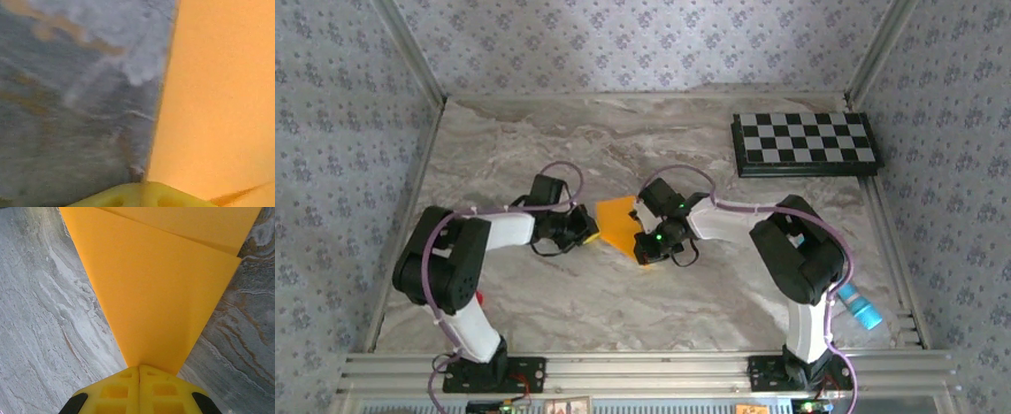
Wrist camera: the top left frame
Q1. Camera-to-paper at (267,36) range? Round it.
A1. around 11 centimetres

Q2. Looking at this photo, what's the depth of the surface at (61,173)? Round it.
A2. around 8 centimetres

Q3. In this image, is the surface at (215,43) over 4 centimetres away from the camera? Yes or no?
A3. yes

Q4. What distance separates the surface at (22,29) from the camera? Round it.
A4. around 6 centimetres

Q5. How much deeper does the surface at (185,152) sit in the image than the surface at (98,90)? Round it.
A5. around 3 centimetres

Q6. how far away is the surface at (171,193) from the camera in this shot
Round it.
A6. around 8 centimetres

